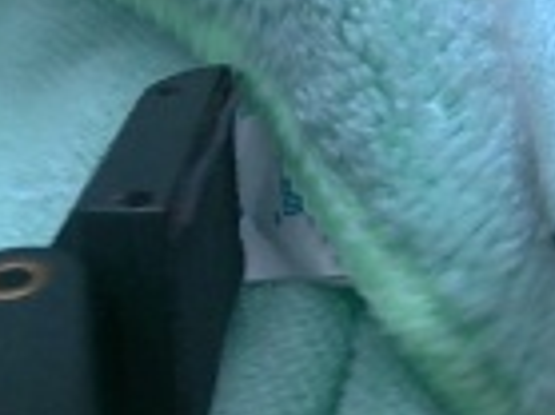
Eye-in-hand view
> How much distance separates the camera from point (x=241, y=381)?
1) 10 centimetres 2) 6 centimetres
1
> How much distance separates the camera from point (x=201, y=297)?
1) 14 centimetres 2) 8 centimetres
2
> Distance between point (x=489, y=113) and point (x=241, y=381) please
1) 7 centimetres 2) 4 centimetres
2
> Estimate the distance between the camera and point (x=377, y=337).
1) 18 centimetres 2) 31 centimetres 3) 11 centimetres
3
